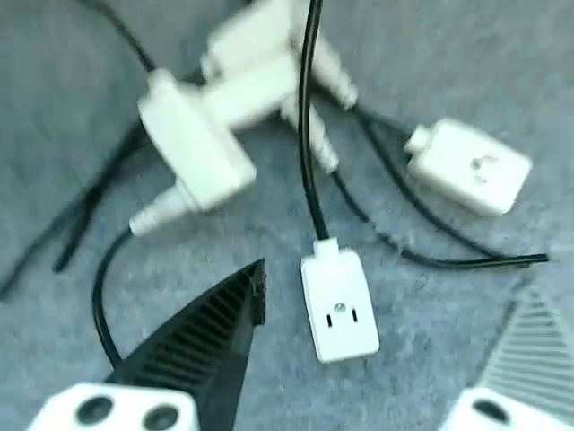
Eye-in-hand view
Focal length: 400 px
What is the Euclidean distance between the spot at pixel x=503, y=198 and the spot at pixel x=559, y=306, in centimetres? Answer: 6.8 centimetres.
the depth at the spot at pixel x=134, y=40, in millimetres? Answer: 194 millimetres.
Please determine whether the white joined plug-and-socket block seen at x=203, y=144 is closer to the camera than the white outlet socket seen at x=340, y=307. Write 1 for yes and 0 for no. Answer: 1
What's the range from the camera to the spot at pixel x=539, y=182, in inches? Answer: 7.7 inches.
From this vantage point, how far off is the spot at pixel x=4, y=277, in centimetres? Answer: 19.2 centimetres.
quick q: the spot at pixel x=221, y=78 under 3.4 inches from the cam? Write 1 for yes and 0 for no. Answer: 0
